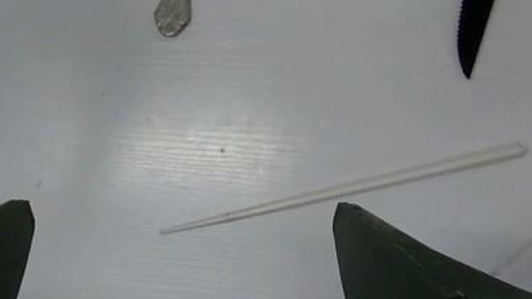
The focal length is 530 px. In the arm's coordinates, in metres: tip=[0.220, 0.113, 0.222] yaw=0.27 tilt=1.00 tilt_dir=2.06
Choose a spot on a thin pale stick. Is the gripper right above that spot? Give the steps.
Thin pale stick: pixel (501, 154)
Going straight down, the gripper lands at: (299, 204)
Offset right in the image ~ 0.118 m
Offset up in the image ~ 0.031 m
Image right, in the arm's axes = (cos(yaw), sin(yaw)) = (cos(0.27), sin(0.27)) = (0.964, 0.267)
Image up, in the arm's axes = (-sin(yaw), cos(yaw)) = (-0.267, 0.964)
Move = offset right * image right + offset up * image up = 0.118 * (0.964, 0.267) + 0.031 * (-0.267, 0.964) = (0.105, 0.061) m
Target = tip + move = (0.220, 0.113) + (0.105, 0.061) = (0.325, 0.174) m
Distance to move = sqrt(0.105**2 + 0.061**2) = 0.121 m
Lined up (within 0.02 m)? 0.121 >= 0.02, so no
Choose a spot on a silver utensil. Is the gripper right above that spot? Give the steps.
Silver utensil: pixel (175, 7)
Going straight down, the gripper lands at: (299, 204)
Offset right in the image ~ -0.085 m
Offset up in the image ~ 0.140 m
Image right, in the arm's axes = (cos(yaw), sin(yaw)) = (cos(0.27), sin(0.27)) = (0.964, 0.267)
Image up, in the arm's axes = (-sin(yaw), cos(yaw)) = (-0.267, 0.964)
Move = offset right * image right + offset up * image up = -0.085 * (0.964, 0.267) + 0.140 * (-0.267, 0.964) = (-0.119, 0.112) m
Target = tip + move = (0.220, 0.113) + (-0.119, 0.112) = (0.101, 0.225) m
Distance to move = sqrt((-0.119)**2 + 0.112**2) = 0.163 m
Lined up (within 0.02 m)? 0.163 >= 0.02, so no
